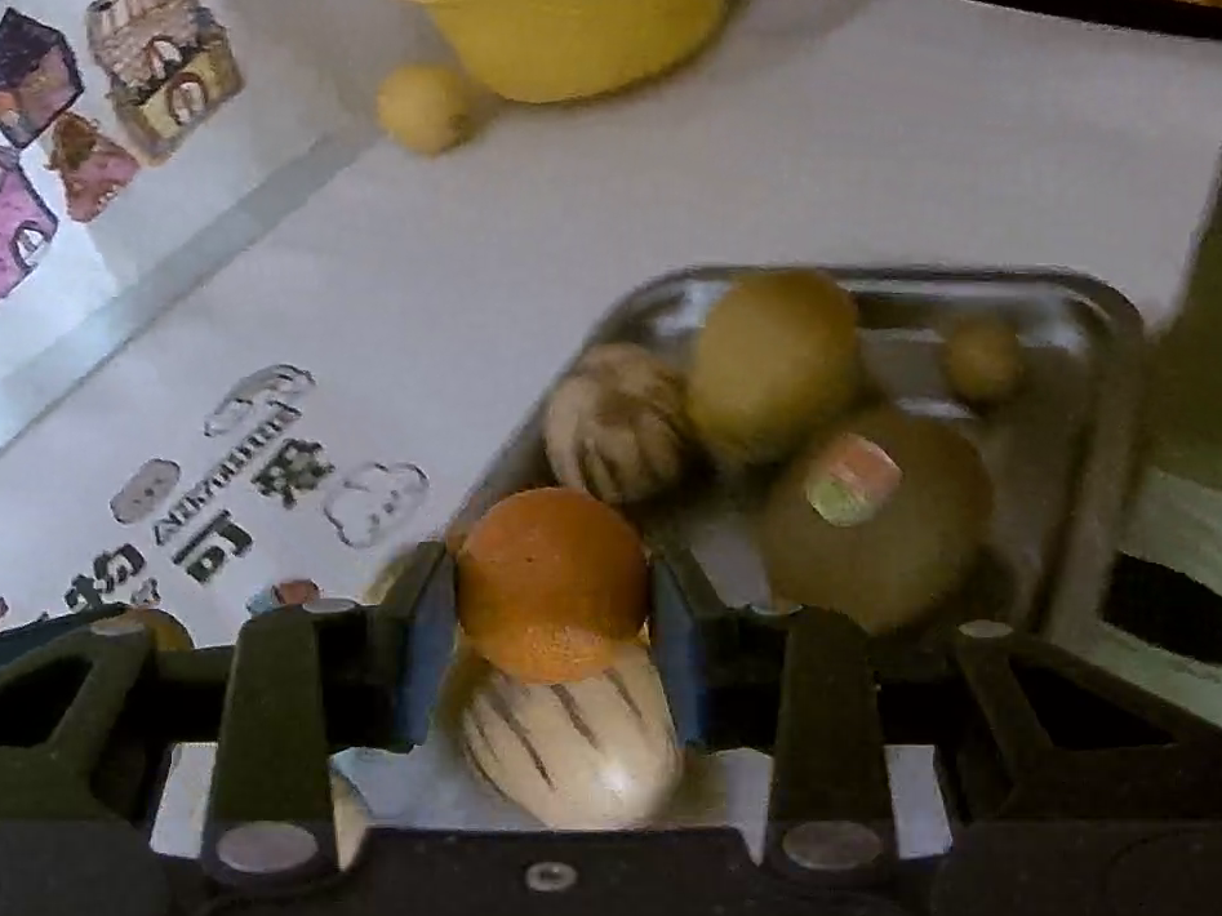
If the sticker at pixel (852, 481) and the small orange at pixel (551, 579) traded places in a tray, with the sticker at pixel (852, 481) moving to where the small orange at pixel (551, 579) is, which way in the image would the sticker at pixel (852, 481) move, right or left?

left

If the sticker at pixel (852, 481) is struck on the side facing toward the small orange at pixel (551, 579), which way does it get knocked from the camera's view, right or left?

right

